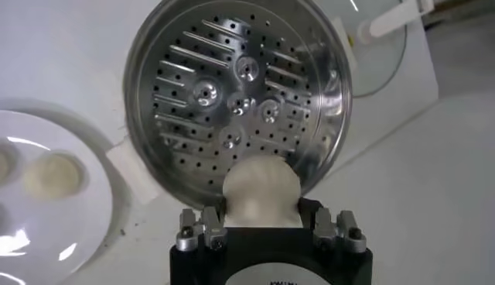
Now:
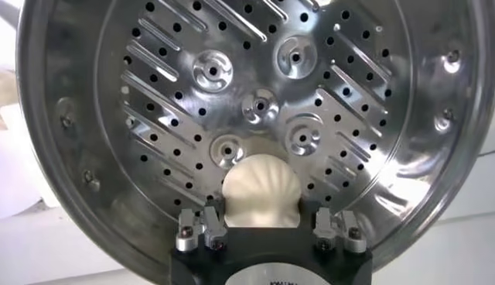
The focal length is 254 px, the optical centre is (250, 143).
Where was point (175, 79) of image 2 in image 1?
[185, 106]
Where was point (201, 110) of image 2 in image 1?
[206, 118]
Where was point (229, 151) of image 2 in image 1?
[230, 136]
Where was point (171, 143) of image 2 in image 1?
[195, 145]
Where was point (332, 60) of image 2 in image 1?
[267, 63]
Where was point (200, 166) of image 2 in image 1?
[217, 152]
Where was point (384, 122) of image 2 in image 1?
[308, 86]
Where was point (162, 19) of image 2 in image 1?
[168, 76]
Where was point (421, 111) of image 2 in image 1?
[322, 72]
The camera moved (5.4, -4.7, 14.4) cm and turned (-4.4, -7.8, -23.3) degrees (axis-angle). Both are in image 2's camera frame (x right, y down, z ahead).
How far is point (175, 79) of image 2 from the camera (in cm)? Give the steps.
In image 1: (185, 106)
Lens distortion: small
With the camera's turn undone = (185, 106) rotated by (4.4, 7.8, 23.3) degrees = (243, 71)
Shift in x = 243 − 175 = 68 px
Pixels from centre = 243 − 250 = -7 px
Depth = (focal length × move right − pixels from centre × move ahead) / shift = (254 × 5.4 − (-7) × 14.4) / 68 = (1371.6 − (-100.8)) / 68 = 1472.4 / 68 = 21.7 cm
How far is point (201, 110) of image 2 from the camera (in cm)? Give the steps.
In image 1: (206, 118)
Lens distortion: small
With the camera's turn undone = (206, 118) rotated by (4.4, 7.8, 23.3) degrees = (257, 90)
Shift in x = 257 − 201 = 56 px
Pixels from centre = 257 − 250 = 7 px
Depth = (focal length × move right − pixels from centre × move ahead) / shift = (254 × 5.4 − 7 × 14.4) / 56 = (1371.6 − 100.8) / 56 = 1270.8 / 56 = 22.7 cm
